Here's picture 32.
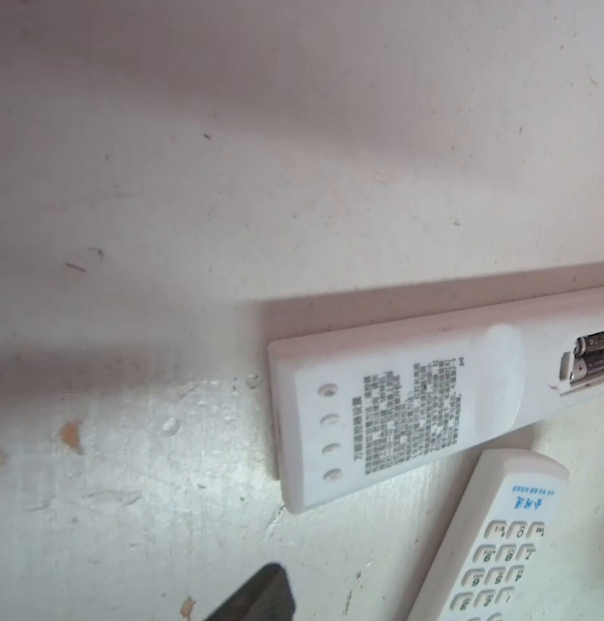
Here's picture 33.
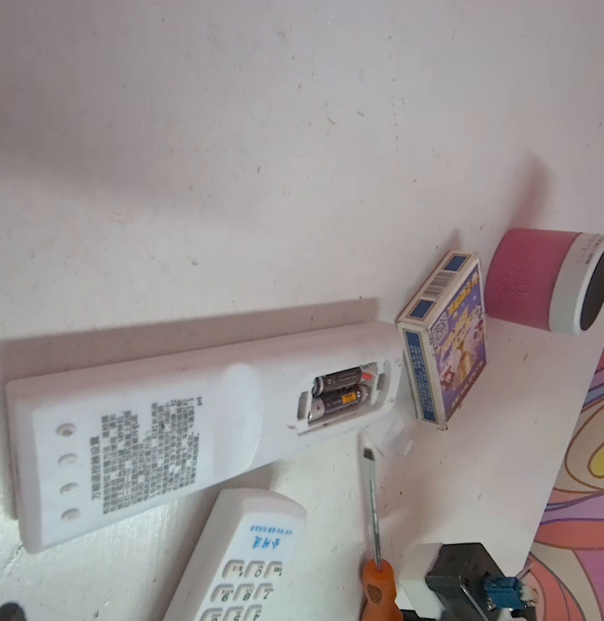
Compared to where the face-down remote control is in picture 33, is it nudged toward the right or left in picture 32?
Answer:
Right
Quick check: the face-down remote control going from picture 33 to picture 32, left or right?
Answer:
Right
